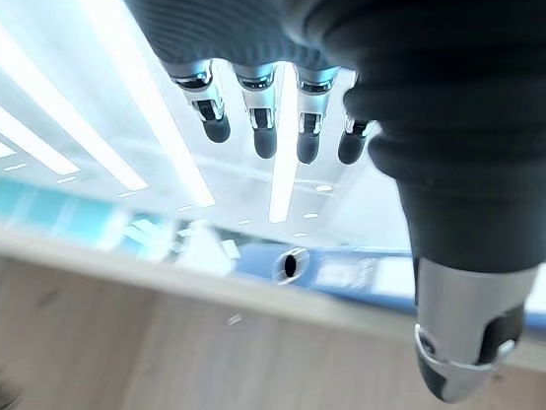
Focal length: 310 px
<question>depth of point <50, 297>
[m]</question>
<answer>~0.254 meters.</answer>
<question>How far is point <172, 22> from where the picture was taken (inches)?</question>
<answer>~3.2 inches.</answer>
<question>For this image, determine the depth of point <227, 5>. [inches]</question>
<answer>~2.8 inches.</answer>
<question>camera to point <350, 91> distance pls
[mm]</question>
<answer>~64 millimeters.</answer>
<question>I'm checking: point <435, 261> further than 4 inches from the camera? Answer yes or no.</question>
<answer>No.</answer>
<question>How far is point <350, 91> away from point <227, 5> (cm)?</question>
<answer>~3.3 centimeters.</answer>
